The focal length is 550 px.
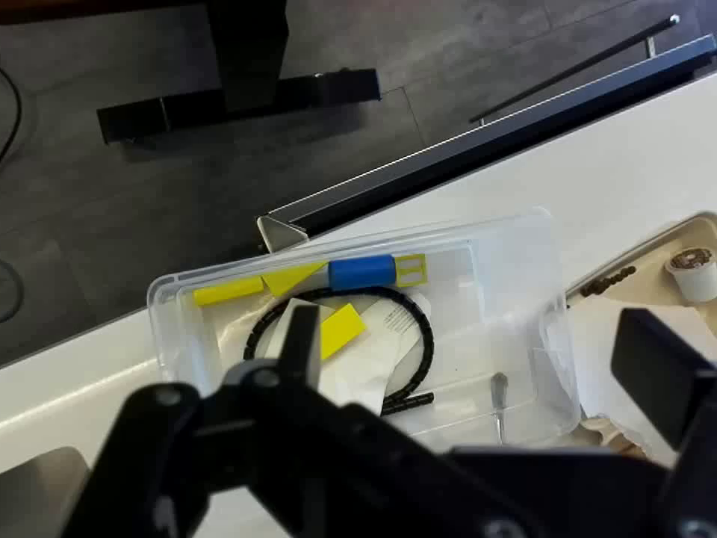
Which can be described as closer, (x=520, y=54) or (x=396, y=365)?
(x=396, y=365)

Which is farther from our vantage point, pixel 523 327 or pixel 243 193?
pixel 243 193

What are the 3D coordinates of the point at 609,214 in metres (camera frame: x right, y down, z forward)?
(0.276, -0.060, 0.602)

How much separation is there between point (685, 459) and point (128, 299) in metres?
1.399

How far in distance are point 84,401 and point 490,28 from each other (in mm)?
1384

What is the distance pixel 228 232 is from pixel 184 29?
1.606ft

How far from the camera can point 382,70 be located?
1.429 meters

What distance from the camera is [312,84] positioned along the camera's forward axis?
131.5 cm

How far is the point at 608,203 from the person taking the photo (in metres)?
0.601

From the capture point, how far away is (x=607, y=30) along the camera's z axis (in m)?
1.550

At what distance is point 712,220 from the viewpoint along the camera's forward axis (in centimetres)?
58.3

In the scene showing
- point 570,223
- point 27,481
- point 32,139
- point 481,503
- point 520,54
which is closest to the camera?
point 481,503

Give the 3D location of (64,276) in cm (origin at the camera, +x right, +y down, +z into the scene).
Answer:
(-69.9, 1.7, 130.8)

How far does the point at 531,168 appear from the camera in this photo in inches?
22.88

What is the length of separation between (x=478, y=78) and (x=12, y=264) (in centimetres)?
125.5

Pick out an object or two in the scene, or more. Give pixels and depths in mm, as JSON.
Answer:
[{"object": "pale tray", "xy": [651, 258], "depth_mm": 601}, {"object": "blue cylinder", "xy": [363, 273], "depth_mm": 518}, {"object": "lunch box", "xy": [506, 329], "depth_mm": 583}]

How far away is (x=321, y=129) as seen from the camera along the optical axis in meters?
1.404

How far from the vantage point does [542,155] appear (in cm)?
58.3
